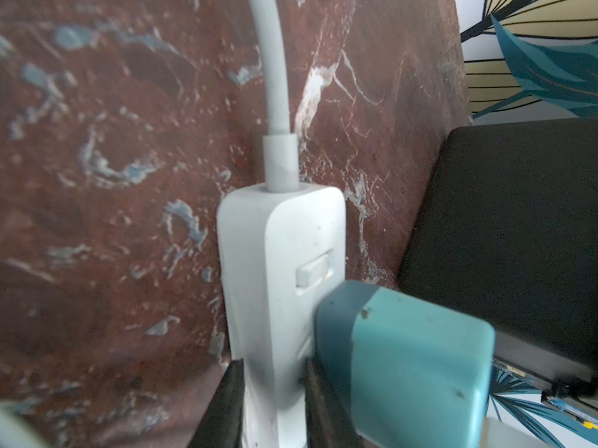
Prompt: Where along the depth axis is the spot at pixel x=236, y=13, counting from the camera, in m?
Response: 0.08 m

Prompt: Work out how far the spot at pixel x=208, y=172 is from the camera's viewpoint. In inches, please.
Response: 3 in

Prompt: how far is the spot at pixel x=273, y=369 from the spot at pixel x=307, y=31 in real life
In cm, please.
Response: 12 cm

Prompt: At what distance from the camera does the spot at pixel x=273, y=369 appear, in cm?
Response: 9 cm

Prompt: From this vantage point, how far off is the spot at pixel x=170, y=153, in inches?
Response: 3 in

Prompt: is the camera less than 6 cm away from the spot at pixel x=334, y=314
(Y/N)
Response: N

